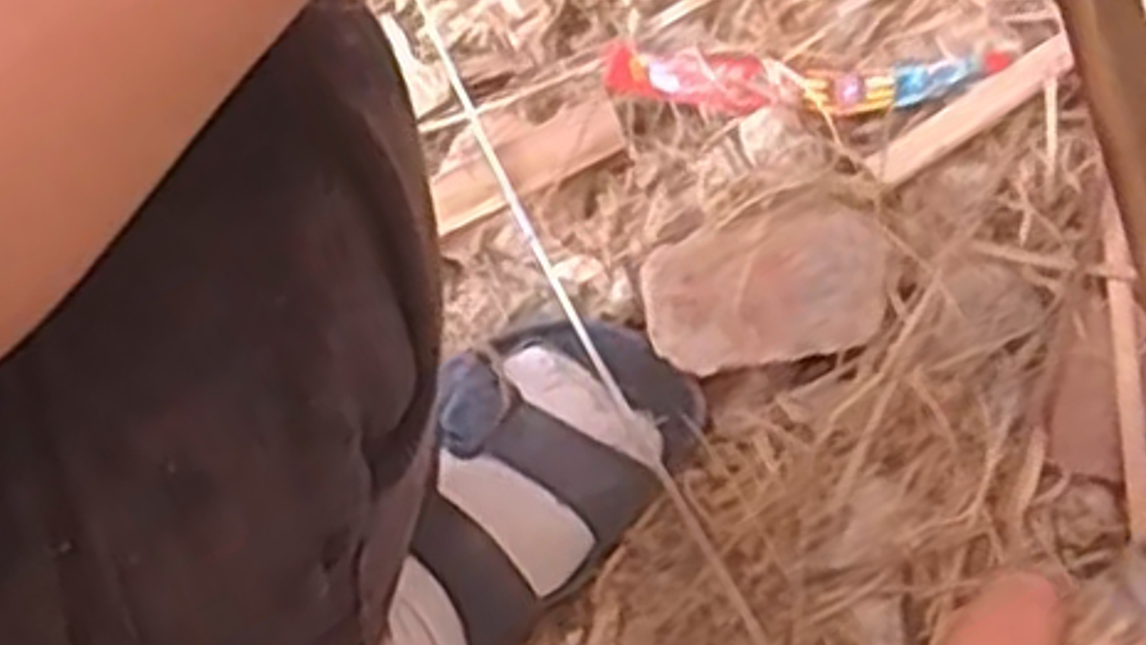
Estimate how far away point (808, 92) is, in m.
0.699
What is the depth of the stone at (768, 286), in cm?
66.7
